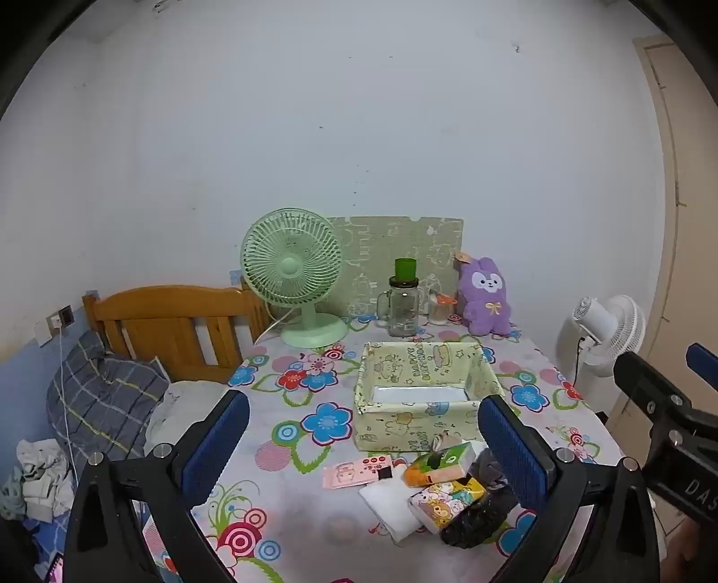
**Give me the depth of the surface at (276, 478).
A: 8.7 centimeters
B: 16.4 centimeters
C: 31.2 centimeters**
C

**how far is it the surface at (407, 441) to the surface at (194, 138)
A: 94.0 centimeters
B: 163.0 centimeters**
A

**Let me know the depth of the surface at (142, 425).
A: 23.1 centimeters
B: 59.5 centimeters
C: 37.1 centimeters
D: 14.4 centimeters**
B

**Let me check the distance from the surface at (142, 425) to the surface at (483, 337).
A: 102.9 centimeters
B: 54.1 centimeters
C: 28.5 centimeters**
A

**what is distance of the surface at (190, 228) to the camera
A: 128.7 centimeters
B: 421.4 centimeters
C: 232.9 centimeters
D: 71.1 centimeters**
D

